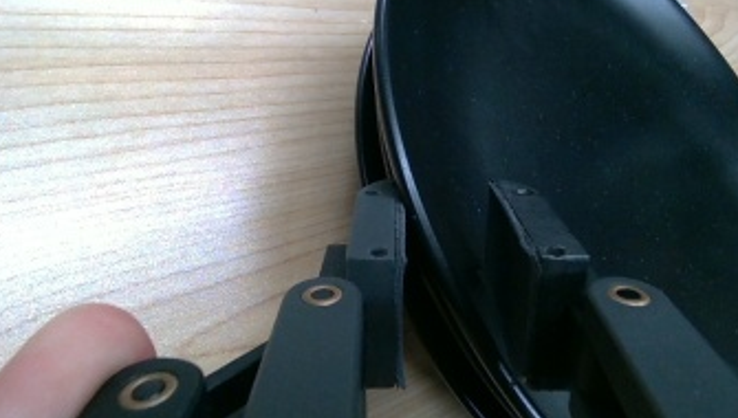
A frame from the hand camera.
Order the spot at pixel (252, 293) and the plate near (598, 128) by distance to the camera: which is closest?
the spot at pixel (252, 293)

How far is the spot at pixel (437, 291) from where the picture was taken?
91 mm

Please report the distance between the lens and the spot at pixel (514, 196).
94 mm

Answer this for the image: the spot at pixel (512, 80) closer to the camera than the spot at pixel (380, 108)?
no

